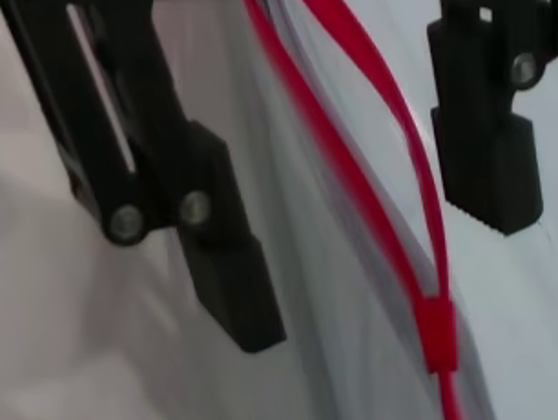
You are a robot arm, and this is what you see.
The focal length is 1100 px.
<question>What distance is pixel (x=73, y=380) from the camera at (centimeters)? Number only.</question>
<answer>22.9</answer>
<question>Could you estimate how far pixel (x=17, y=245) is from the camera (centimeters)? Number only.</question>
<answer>23.4</answer>
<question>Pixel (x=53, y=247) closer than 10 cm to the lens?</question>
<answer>no</answer>
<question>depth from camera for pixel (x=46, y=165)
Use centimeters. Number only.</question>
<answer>24.7</answer>
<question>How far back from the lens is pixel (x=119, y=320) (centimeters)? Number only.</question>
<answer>24.3</answer>
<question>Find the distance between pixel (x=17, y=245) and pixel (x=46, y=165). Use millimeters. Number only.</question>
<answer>22</answer>
